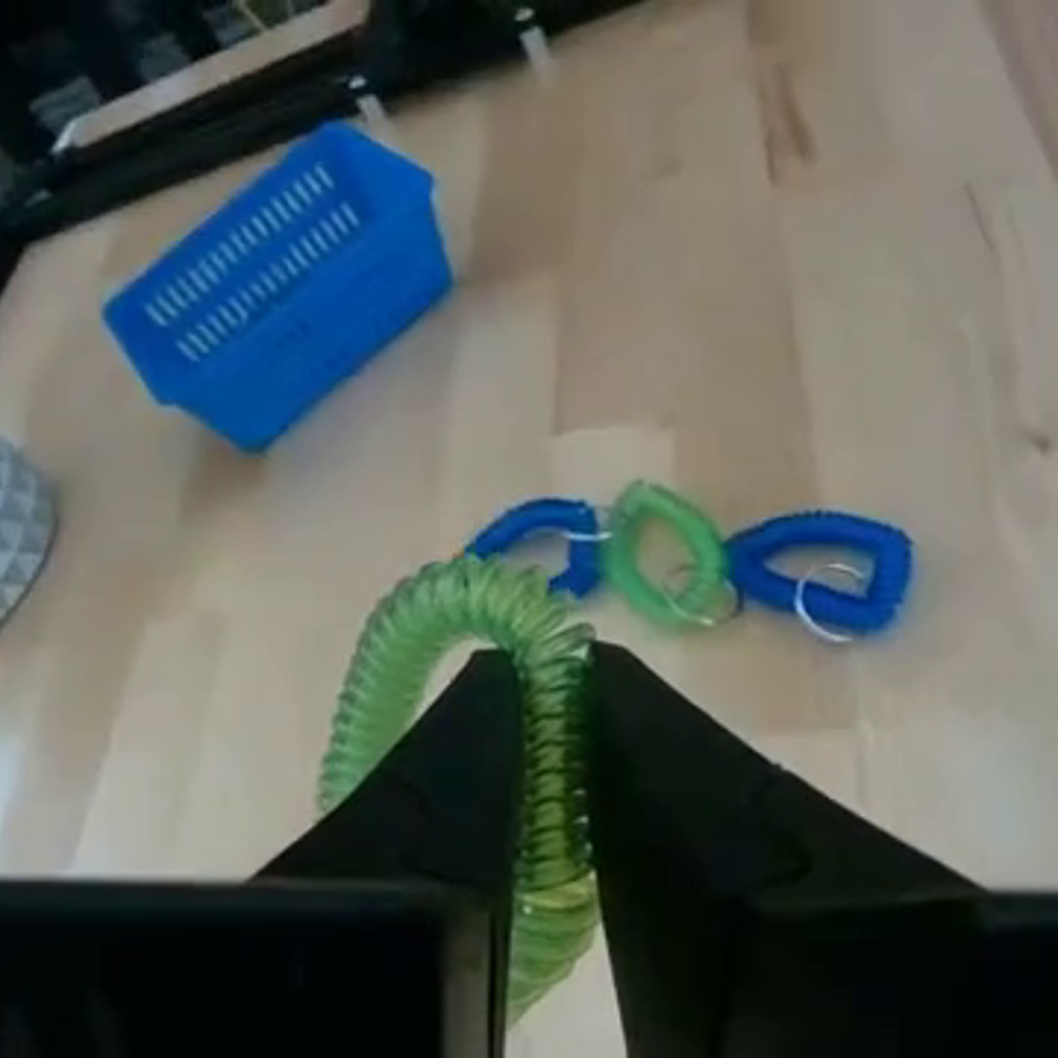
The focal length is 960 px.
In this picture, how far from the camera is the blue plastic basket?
Approx. 20.4 inches.

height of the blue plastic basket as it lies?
Approx. 2.2 inches.

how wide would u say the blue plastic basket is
Approx. 6.3 inches.

